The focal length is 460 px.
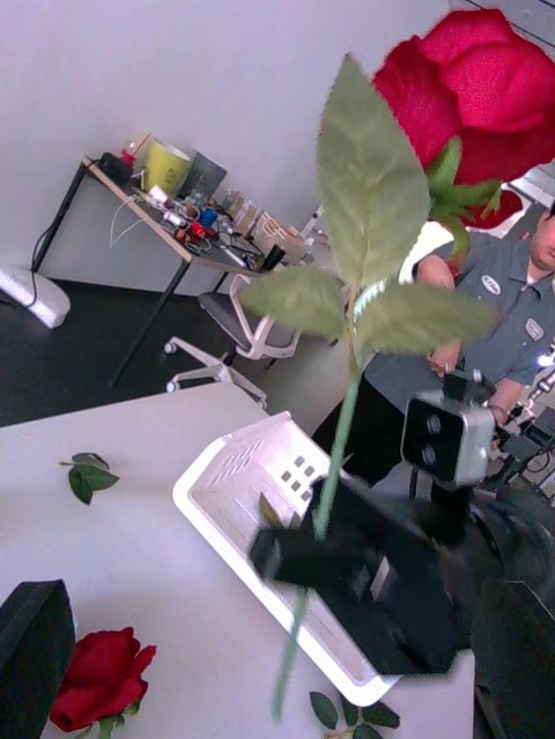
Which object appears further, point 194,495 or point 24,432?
point 194,495

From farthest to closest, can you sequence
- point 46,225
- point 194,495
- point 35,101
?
point 46,225 > point 35,101 > point 194,495

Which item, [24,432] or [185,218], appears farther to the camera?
[185,218]

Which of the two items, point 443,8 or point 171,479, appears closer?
point 171,479

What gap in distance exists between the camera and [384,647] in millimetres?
216

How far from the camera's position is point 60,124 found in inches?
75.25

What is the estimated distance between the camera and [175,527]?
624mm

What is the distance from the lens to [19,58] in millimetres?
1647

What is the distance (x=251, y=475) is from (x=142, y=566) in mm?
297

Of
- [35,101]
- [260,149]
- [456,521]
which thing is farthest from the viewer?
[260,149]

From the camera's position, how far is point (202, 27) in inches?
81.69

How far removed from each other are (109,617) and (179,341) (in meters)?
2.418

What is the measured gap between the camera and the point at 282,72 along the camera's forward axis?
2.584 meters

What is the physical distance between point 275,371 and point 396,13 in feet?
8.320

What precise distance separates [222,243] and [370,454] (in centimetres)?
154.6

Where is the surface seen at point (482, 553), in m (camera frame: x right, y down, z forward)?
(0.113, 0.101, 0.245)

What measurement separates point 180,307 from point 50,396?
168.0cm

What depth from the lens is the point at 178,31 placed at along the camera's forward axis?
2.013 meters

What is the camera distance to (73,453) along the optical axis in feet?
2.032

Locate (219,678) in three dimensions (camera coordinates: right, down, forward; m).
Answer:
(-0.061, 0.337, 0.488)

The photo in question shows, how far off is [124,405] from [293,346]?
1867 millimetres

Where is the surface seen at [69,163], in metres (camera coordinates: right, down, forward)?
(-0.937, -0.947, 2.055)

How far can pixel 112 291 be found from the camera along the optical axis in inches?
114.09
